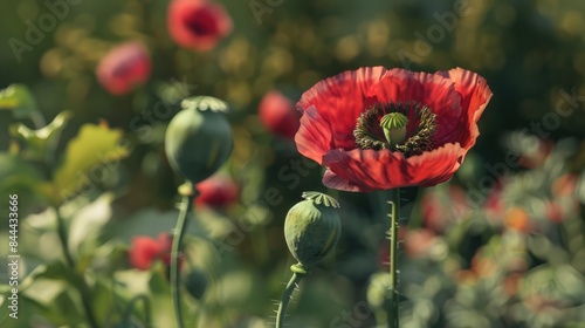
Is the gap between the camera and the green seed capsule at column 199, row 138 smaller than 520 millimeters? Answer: no
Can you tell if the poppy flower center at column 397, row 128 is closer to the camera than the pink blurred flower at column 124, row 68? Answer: yes
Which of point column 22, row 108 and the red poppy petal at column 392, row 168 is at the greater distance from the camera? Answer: Point column 22, row 108 is the more distant one.
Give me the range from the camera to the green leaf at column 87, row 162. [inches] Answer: Its depth is about 37.7 inches.
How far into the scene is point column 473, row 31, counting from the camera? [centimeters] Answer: 173.2 centimeters.
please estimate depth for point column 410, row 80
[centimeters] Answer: 73.5 centimeters.
